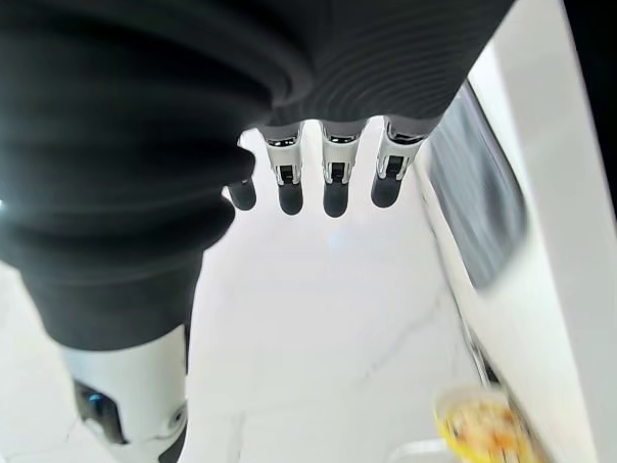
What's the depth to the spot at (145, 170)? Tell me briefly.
It's roughly 0.051 m from the lens.
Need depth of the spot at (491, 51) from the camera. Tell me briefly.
It's roughly 0.254 m from the lens.
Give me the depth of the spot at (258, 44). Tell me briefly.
0.057 m, roughly.
